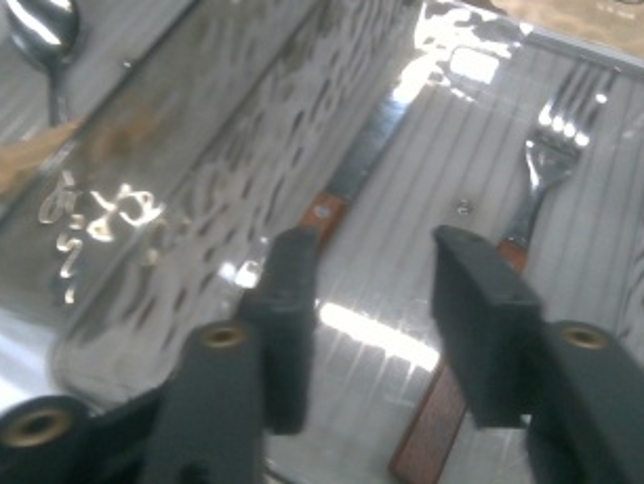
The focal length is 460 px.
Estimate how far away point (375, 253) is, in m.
0.197
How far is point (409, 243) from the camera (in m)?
0.200
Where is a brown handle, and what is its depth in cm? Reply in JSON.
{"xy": [419, 457], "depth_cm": 16.0}
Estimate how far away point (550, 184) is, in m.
0.213
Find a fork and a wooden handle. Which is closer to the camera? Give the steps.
Fork: at (558, 139), depth: about 22.4 cm
Wooden handle: at (327, 211), depth: about 20.3 cm
Comparison: 20.3 < 22.4
Closer: wooden handle
